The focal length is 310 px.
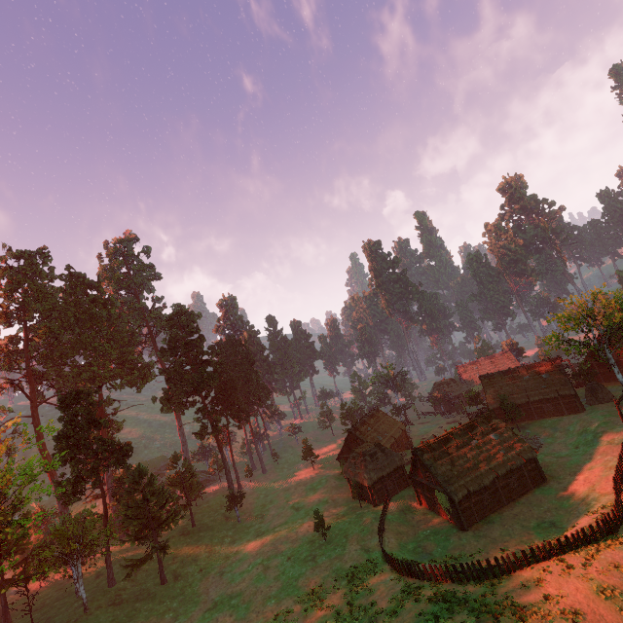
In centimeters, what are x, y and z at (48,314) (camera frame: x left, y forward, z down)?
(4681, 5538, 61)

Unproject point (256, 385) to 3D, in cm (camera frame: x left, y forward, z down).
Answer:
(1286, 7281, 1741)

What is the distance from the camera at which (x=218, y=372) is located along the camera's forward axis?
5903 cm

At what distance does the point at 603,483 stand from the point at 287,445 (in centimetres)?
6171

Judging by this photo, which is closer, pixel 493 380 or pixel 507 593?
pixel 507 593

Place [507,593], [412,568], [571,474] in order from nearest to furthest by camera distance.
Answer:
1. [507,593]
2. [412,568]
3. [571,474]

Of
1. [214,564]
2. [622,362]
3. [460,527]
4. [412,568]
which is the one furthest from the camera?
[622,362]

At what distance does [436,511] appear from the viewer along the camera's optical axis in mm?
36719

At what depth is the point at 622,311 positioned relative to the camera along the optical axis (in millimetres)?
46156

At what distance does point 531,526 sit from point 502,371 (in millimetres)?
30871

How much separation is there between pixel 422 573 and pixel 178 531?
3790cm

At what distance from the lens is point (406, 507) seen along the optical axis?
3900 cm

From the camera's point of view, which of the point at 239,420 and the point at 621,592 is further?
the point at 239,420

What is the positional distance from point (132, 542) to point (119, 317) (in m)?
41.7

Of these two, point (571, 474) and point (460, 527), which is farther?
point (571, 474)

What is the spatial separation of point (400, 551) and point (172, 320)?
5000cm

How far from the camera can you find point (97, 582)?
3928 cm

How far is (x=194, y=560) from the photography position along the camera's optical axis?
4053 centimetres

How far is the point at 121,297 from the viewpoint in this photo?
246ft

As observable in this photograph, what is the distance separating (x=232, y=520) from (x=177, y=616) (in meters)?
16.9

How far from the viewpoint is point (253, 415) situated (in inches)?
2923

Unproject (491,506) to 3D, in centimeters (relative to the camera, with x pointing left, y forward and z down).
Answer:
(-1939, 3362, 2107)

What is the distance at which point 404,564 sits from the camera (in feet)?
94.8
